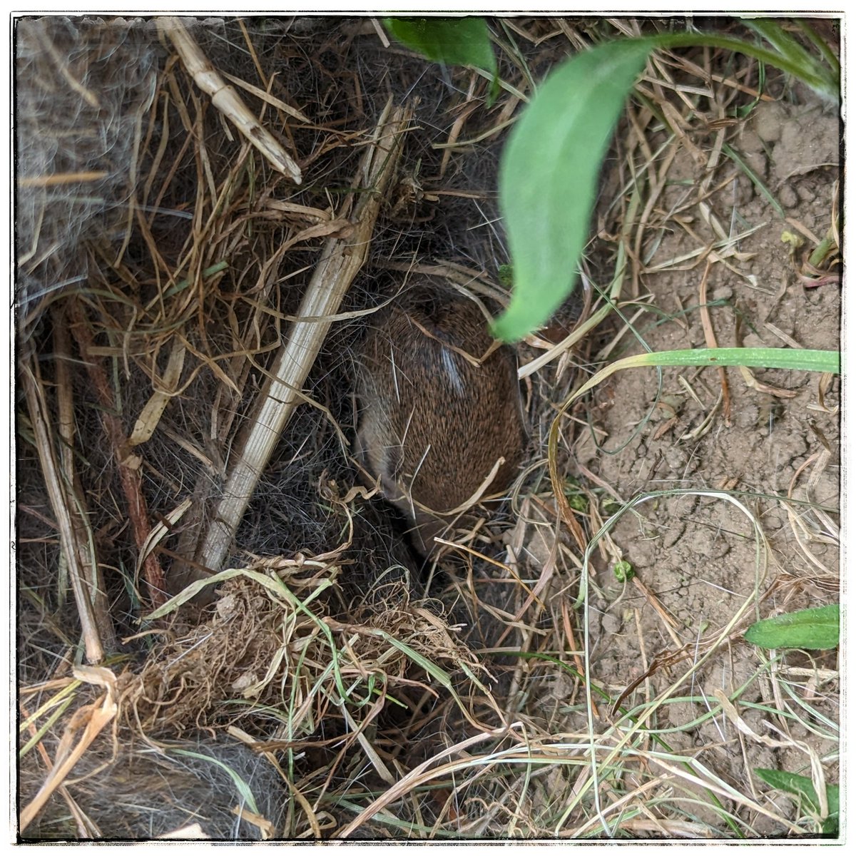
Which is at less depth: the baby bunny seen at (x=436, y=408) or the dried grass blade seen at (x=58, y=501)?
The dried grass blade

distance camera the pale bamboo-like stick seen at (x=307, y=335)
~258 mm

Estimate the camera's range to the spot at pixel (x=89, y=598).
~242 mm

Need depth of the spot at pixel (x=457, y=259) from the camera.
~276 mm

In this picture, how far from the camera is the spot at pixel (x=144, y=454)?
~251 mm

